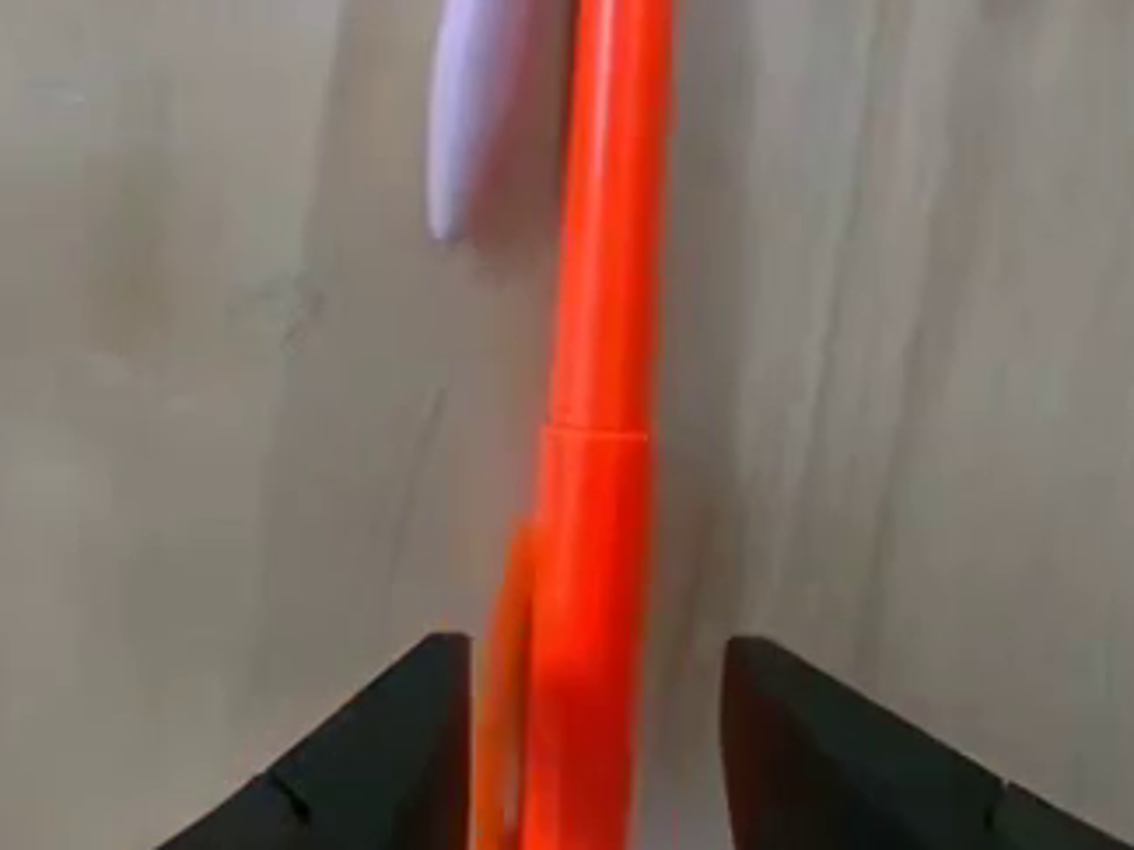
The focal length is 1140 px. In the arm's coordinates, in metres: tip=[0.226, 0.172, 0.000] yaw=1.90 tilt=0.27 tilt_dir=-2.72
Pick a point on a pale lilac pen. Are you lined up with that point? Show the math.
Pale lilac pen: pixel (488, 33)
Where the gripper would land: (616, 694)
Gap right in the picture: about -0.012 m
Gap up in the picture: about 0.061 m
Picture right, in the arm's axes = (cos(yaw), sin(yaw)) = (cos(1.90), sin(1.90)) = (-0.323, 0.946)
Picture up, in the arm's axes = (-sin(yaw), cos(yaw)) = (-0.946, -0.323)
Move = gap right * picture right + gap up * picture up = -0.012 * (-0.323, 0.946) + 0.061 * (-0.946, -0.323) = (-0.054, -0.031) m
New position = tip + move = (0.226, 0.172) + (-0.054, -0.031) = (0.172, 0.141) m
Length of the move = sqrt((-0.054)^2 + (-0.031)^2) = 0.062 m
Lined up (within 0.02 m)? 0.062 >= 0.02, so no
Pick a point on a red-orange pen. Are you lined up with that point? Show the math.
Red-orange pen: pixel (593, 383)
Where the gripper would land: (616, 694)
Gap right in the picture: about -0.003 m
Gap up in the picture: about 0.029 m
Picture right, in the arm's axes = (cos(yaw), sin(yaw)) = (cos(1.90), sin(1.90)) = (-0.323, 0.946)
Picture up, in the arm's axes = (-sin(yaw), cos(yaw)) = (-0.946, -0.323)
Move = gap right * picture right + gap up * picture up = -0.003 * (-0.323, 0.946) + 0.029 * (-0.946, -0.323) = (-0.026, -0.012) m
New position = tip + move = (0.226, 0.172) + (-0.026, -0.012) = (0.200, 0.160) m
Length of the move = sqrt((-0.026)^2 + (-0.012)^2) = 0.029 m
Lined up (within 0.02 m)? 0.029 >= 0.02, so no
